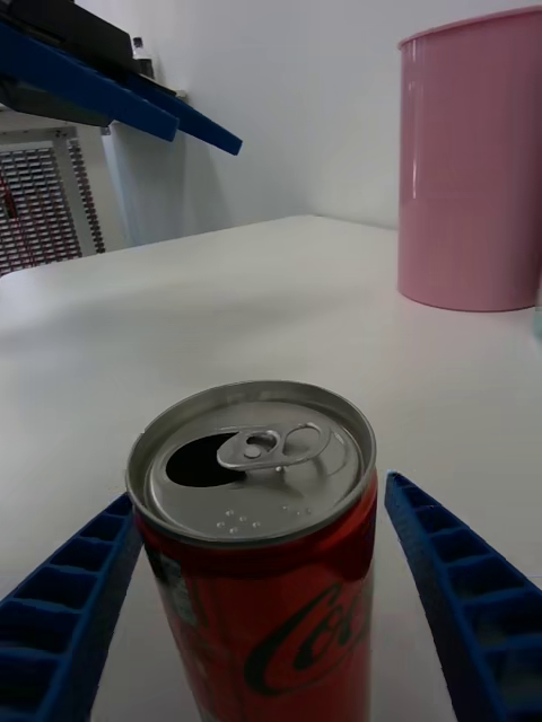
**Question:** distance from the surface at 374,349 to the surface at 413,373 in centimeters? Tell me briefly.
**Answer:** They're about 4.8 cm apart.

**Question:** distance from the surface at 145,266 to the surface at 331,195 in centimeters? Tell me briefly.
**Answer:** They're about 41.9 cm apart.

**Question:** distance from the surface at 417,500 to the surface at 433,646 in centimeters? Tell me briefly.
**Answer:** They're about 6.4 cm apart.

